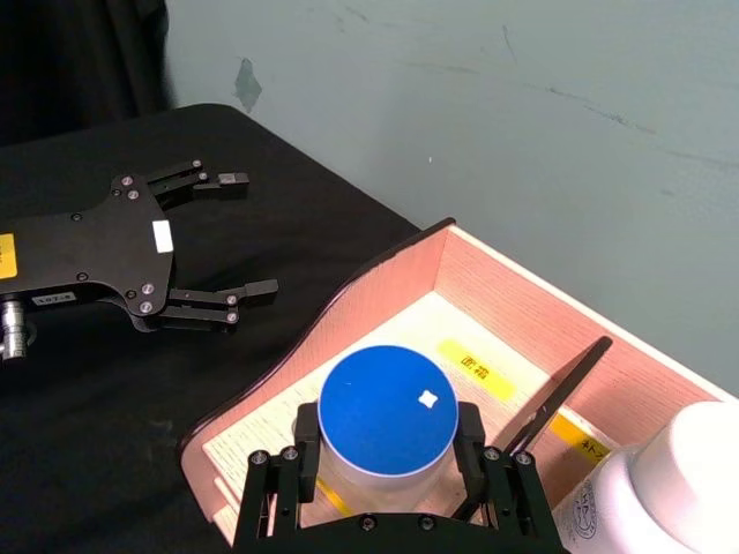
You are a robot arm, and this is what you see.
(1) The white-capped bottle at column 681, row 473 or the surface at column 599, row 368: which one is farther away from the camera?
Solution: surface at column 599, row 368
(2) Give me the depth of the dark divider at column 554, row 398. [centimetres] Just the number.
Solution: 19.7
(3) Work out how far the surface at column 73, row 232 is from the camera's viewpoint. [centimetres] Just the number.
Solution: 23.4
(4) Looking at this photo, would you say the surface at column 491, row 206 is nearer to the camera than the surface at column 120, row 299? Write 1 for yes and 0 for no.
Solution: 0
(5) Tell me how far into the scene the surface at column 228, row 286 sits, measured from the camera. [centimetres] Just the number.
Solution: 41.4
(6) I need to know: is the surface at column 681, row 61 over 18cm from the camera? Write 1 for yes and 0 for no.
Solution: 1
